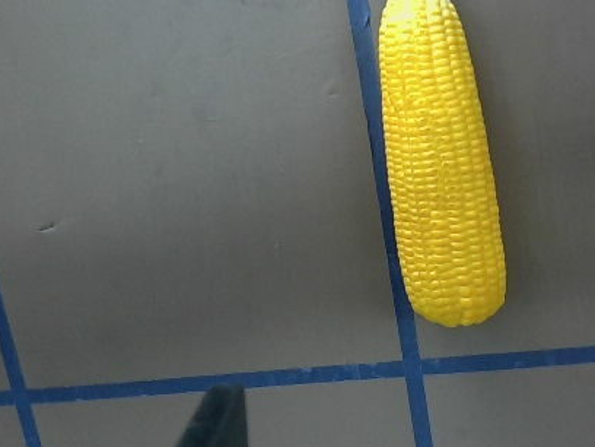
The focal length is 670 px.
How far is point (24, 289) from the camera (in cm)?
39.0
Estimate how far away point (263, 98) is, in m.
0.35
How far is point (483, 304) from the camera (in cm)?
31.8
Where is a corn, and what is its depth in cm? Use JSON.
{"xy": [446, 228], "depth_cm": 30.9}
